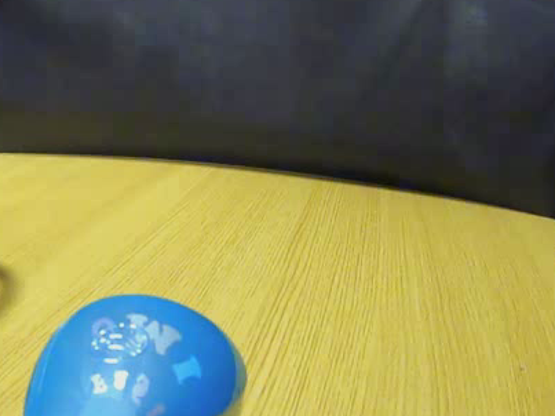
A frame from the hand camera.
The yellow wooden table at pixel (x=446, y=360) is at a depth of twenty-six centimetres.
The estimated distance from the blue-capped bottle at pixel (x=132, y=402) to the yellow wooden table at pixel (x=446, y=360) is twenty-five centimetres.
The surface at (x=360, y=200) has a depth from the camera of fifty-three centimetres.
